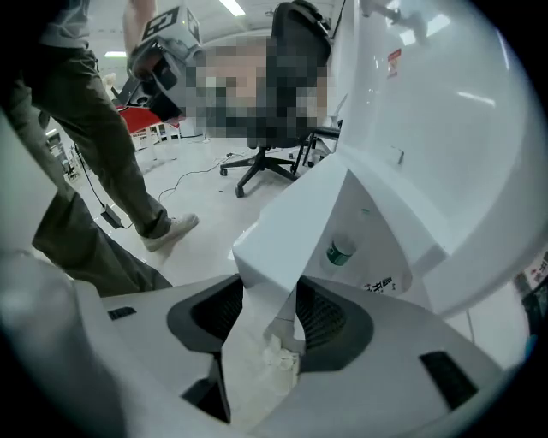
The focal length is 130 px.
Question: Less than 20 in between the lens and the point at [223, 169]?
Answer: No

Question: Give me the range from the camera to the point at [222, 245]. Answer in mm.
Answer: 518 mm from the camera.

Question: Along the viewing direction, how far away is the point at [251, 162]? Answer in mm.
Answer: The camera is 763 mm from the point at [251, 162].

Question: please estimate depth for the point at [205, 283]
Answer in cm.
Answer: The depth is 7.0 cm.

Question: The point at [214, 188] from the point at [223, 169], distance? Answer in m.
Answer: approx 0.221 m

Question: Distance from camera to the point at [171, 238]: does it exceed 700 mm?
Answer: No

